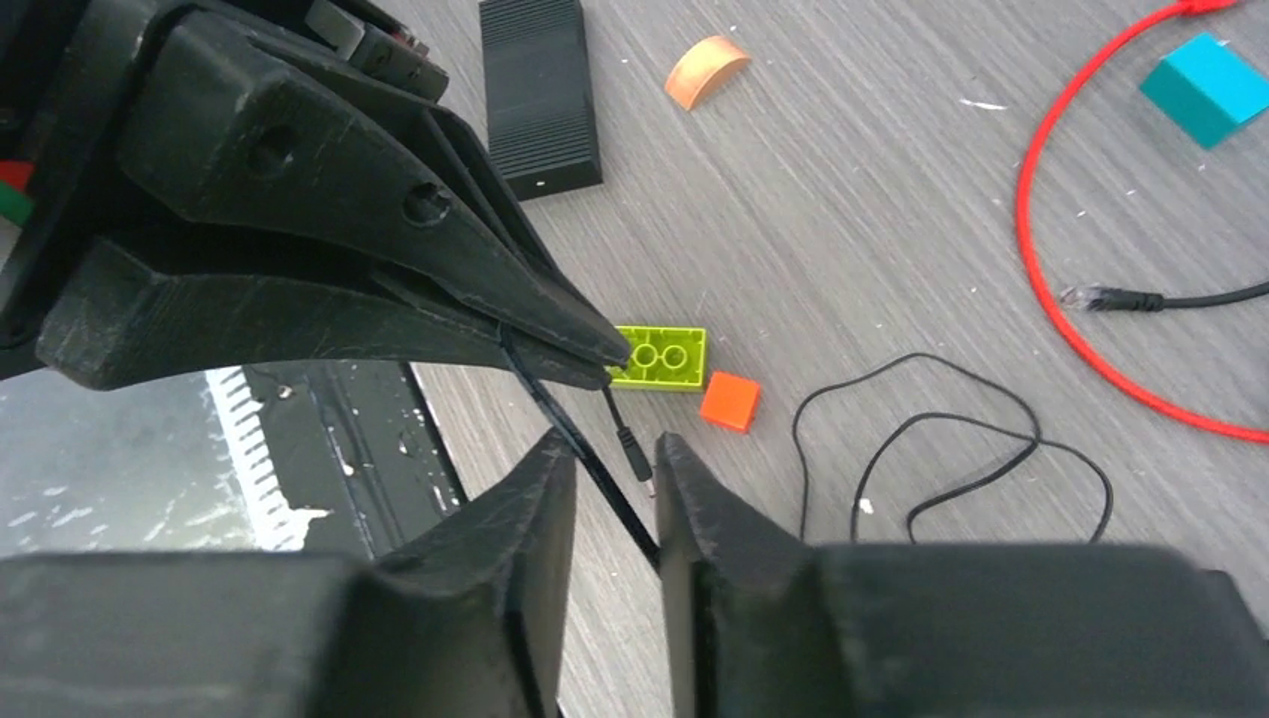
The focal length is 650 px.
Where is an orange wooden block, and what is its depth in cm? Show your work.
Pixel: (729, 407)
Endpoints: (707, 393), (755, 409)
Size in the image = √((755 − 707)² + (409 − 393)²) = 51 px
Physical size ≈ 2.6 cm
Distance from the camera = focal length × physical size ÷ size in the image = 650 × 2.6 ÷ 51 = 33.1 cm
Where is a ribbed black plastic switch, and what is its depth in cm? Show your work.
Pixel: (543, 141)
Endpoints: (487, 102), (589, 90)
Size in the image = √((589 − 487)² + (102 − 90)²) = 103 px
Physical size ≈ 6.7 cm
Distance from the camera = focal length × physical size ÷ size in the image = 650 × 6.7 ÷ 103 = 42.3 cm
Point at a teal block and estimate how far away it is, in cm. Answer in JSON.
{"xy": [1209, 90], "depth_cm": 32.2}
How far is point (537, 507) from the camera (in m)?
0.095
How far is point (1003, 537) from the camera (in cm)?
31.6
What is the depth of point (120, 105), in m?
0.077
